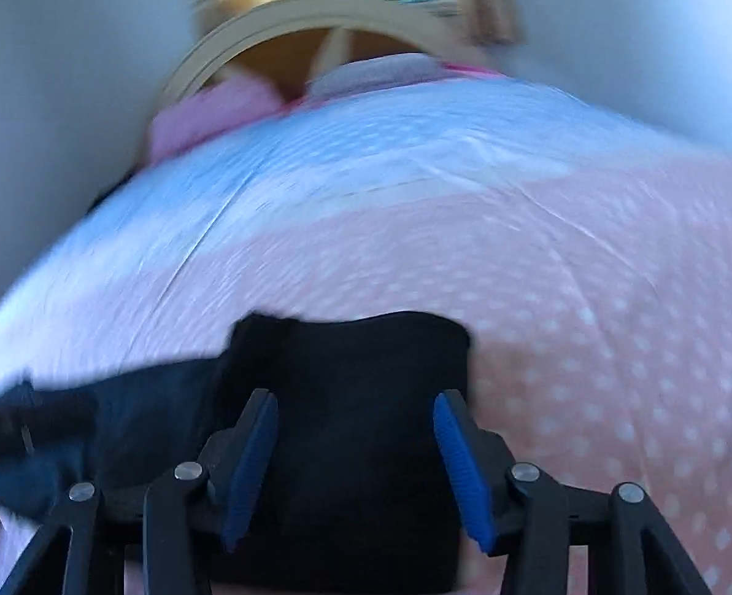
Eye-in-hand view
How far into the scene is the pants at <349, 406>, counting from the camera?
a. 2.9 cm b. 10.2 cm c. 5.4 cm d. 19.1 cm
d
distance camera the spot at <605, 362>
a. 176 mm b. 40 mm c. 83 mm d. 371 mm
a
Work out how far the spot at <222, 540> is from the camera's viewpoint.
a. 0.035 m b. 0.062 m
b
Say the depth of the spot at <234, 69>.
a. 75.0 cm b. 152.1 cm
b
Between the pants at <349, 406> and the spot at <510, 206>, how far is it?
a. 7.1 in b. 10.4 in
b
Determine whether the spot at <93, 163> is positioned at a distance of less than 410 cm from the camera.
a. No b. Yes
b
